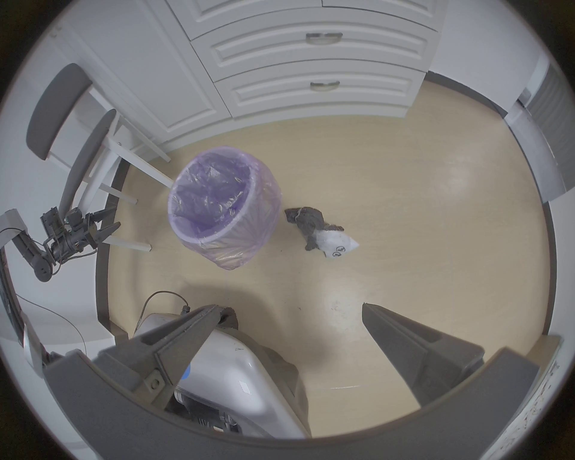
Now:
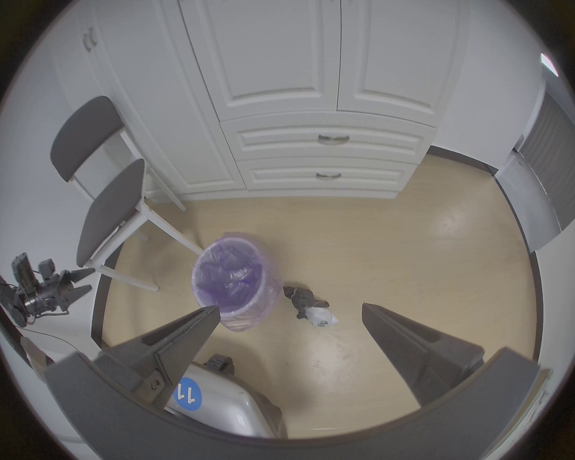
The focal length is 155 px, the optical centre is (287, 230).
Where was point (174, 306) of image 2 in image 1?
[168, 262]
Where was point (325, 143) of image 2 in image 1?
[315, 42]
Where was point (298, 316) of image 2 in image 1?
[307, 248]
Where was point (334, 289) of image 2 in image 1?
[347, 211]
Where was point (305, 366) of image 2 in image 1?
[321, 309]
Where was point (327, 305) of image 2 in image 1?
[341, 229]
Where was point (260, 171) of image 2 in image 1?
[243, 90]
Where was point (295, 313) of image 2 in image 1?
[303, 244]
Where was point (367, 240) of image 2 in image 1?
[379, 156]
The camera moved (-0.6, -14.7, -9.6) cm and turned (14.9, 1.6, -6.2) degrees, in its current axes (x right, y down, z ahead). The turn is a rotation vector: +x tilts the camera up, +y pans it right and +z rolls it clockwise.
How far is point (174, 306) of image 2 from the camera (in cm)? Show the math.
Match in image 1: (168, 262)
Lens distortion: too large to triangulate
Depth: about 59.4 cm
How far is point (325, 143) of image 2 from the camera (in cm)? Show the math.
Match in image 1: (315, 42)
Lens distortion: too large to triangulate
Depth: about 51.6 cm
